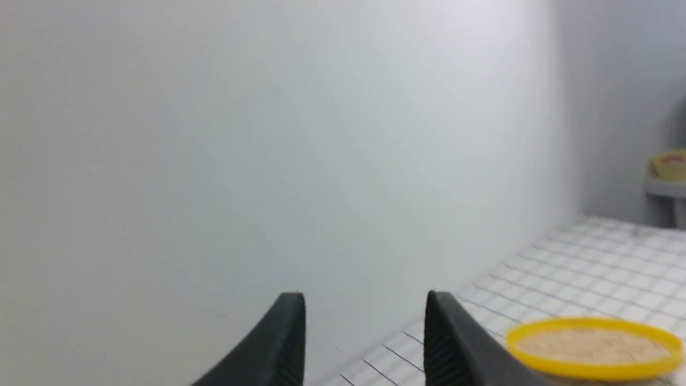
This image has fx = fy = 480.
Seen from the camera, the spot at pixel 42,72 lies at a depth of 55.1 centimeters.
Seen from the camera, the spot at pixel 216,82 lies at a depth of 65.3 centimeters.
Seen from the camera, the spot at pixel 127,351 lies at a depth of 65.1 centimeters.
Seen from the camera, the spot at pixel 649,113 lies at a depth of 121.2 centimeters.
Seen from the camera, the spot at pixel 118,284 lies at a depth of 63.2 centimeters.
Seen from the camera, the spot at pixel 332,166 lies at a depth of 76.9 centimeters.
